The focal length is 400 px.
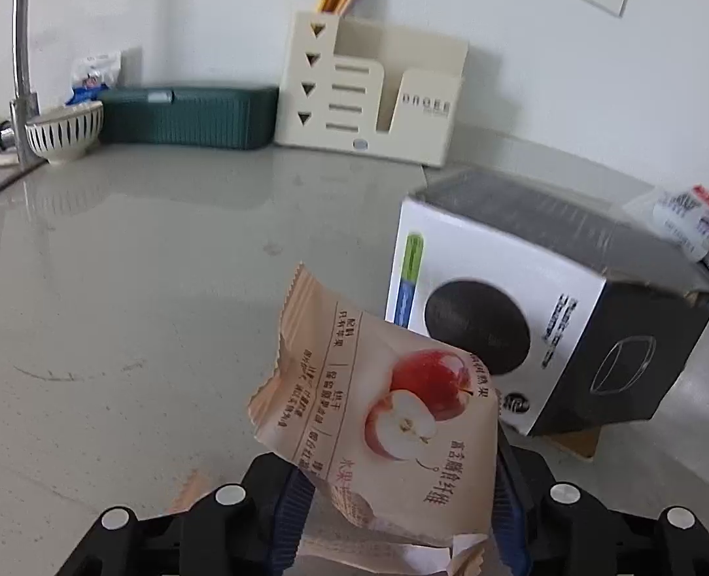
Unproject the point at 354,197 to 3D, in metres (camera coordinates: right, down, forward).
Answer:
(-0.001, -0.081, 0.354)

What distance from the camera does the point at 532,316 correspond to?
0.130 meters

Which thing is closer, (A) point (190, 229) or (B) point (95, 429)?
(B) point (95, 429)

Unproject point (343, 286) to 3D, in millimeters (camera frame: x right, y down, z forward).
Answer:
(-6, -1, 236)

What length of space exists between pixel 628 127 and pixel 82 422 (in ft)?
2.296

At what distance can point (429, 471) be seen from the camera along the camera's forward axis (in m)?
0.079

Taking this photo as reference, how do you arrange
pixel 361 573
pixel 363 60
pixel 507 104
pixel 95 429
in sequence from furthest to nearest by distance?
pixel 507 104 → pixel 363 60 → pixel 95 429 → pixel 361 573

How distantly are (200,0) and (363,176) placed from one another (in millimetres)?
371

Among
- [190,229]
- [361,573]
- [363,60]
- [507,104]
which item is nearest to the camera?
[361,573]

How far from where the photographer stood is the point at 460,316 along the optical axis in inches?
5.88

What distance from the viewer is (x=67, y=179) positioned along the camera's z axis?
350 mm

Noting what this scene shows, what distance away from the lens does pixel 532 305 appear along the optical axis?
0.129 metres

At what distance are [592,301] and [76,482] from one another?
19.6cm

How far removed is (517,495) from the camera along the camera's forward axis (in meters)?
0.072

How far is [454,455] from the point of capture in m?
0.082

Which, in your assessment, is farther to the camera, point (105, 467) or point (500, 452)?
point (105, 467)

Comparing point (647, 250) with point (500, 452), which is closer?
point (500, 452)

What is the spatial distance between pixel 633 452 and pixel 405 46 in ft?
1.521

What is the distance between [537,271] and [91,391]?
0.187 m

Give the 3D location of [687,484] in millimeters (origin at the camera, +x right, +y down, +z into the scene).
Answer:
(159, 94, 127)

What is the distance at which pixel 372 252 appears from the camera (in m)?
0.274

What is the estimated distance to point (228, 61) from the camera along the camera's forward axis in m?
0.482

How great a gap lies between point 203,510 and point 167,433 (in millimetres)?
84
